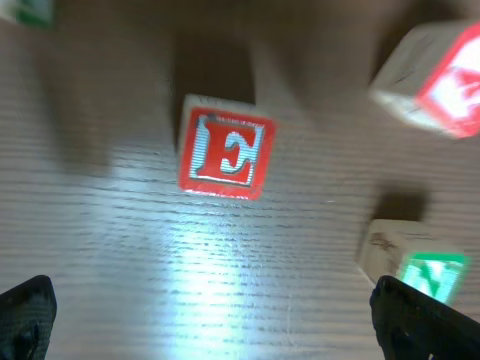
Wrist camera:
- the cube near (451, 76) depth (from camera): 12.1 cm.
- lateral gap to the cube near (451, 76): Right: 9.2 cm.
- vertical aim offset for the cube near (451, 76), gripper frame: Up: 5.4 cm.
